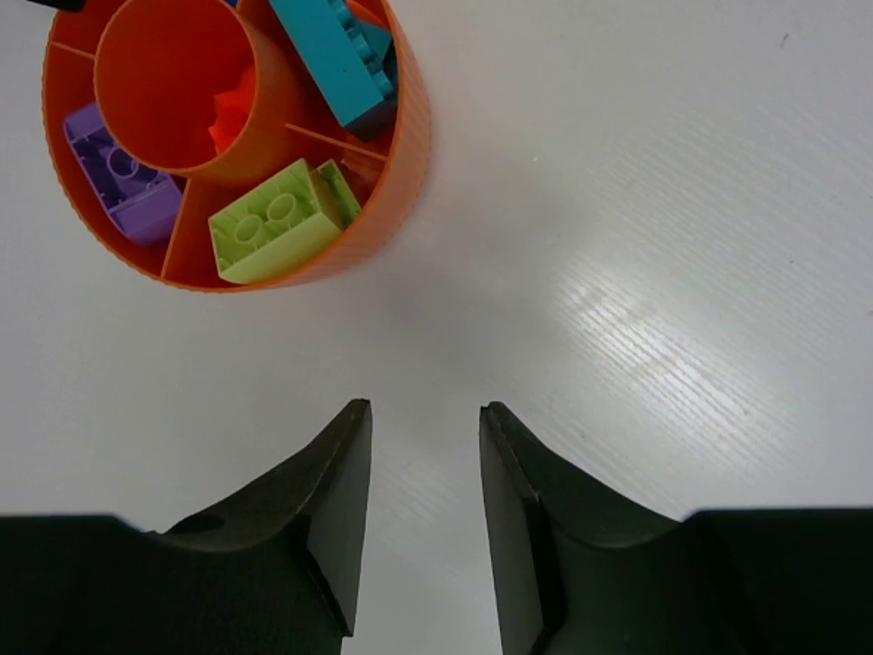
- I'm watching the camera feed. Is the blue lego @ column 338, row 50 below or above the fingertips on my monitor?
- above
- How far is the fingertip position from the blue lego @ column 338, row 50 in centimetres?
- 14.4 centimetres
